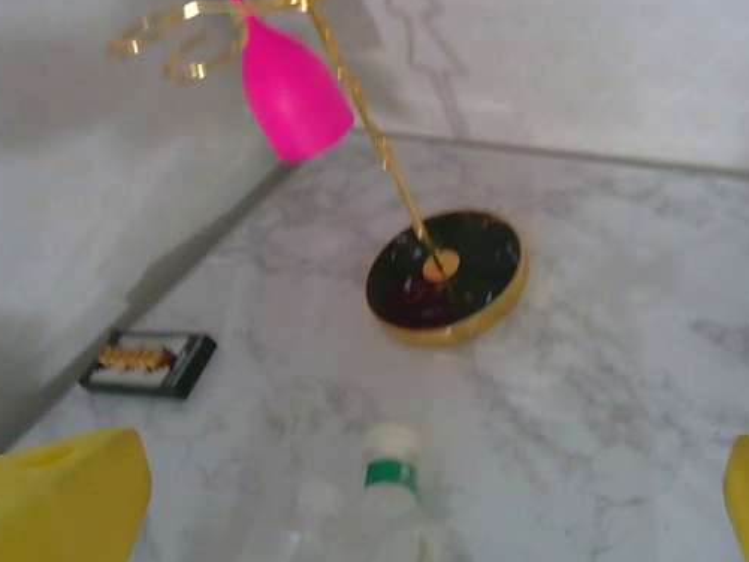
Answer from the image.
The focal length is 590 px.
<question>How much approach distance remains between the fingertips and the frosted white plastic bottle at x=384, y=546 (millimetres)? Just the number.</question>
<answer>162</answer>
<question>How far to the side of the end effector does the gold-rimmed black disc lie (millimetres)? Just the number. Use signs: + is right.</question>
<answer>-9</answer>
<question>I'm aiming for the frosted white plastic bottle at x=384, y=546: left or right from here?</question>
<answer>left</answer>
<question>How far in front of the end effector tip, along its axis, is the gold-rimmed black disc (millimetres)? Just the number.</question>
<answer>368</answer>
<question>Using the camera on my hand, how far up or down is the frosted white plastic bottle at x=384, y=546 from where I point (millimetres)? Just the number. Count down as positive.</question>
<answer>231</answer>
